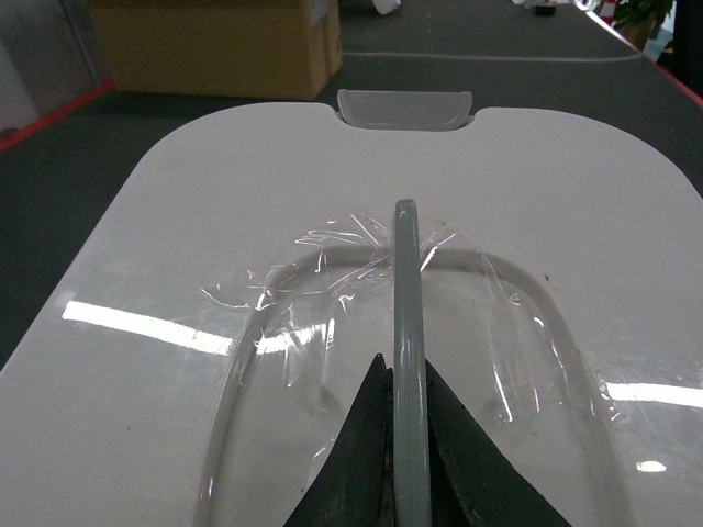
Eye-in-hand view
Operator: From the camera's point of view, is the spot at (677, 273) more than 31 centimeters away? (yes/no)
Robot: No
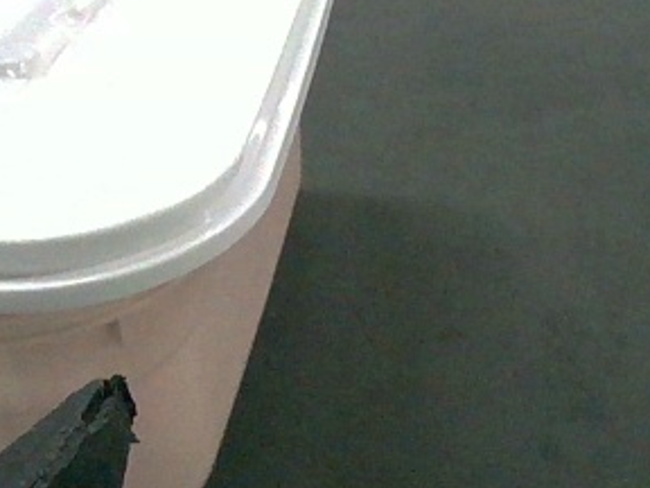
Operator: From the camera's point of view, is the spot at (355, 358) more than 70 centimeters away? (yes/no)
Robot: No
